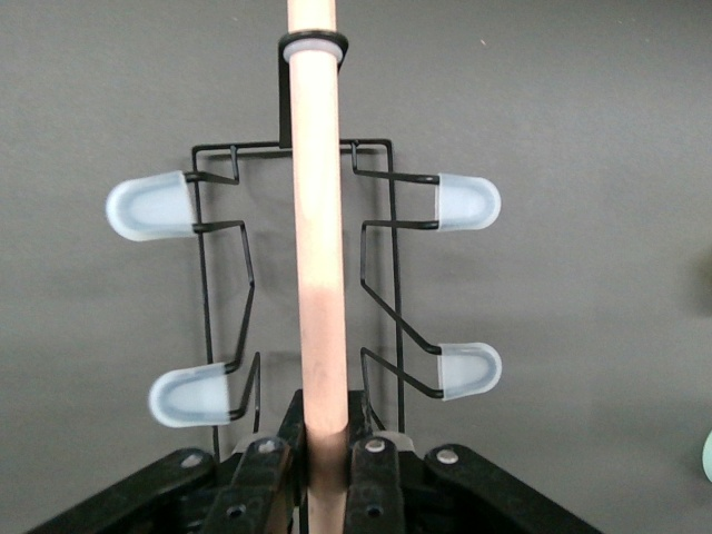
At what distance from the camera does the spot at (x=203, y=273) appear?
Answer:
29.8 centimeters.
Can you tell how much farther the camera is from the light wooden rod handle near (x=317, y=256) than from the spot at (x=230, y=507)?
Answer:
3.1 centimeters.
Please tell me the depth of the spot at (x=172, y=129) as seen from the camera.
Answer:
28.7 centimeters.
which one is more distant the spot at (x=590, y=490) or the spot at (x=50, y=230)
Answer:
The spot at (x=590, y=490).
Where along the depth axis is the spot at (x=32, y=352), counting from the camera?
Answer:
28.3 centimeters.
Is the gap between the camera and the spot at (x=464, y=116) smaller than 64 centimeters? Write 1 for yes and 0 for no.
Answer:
1
